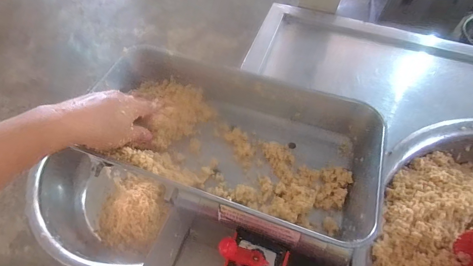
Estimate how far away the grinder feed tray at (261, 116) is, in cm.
39.9
